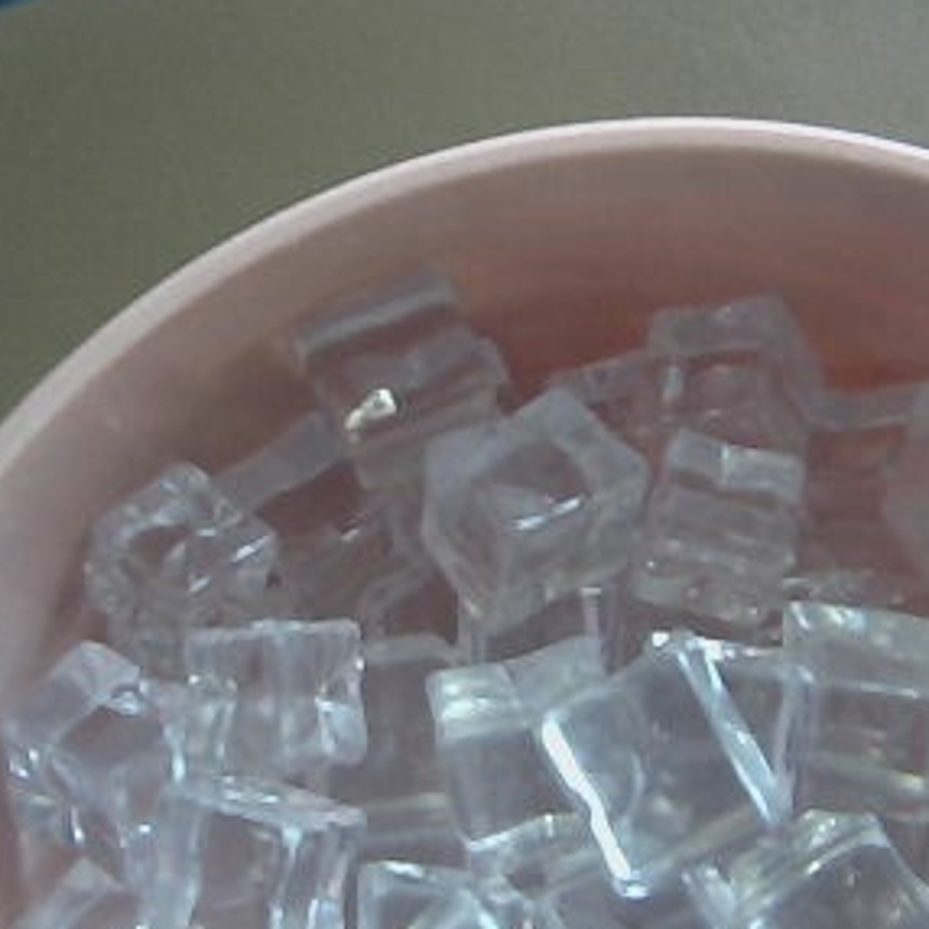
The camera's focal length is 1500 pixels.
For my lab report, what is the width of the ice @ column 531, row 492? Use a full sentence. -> Measured across, the ice @ column 531, row 492 comes to 3.1cm.
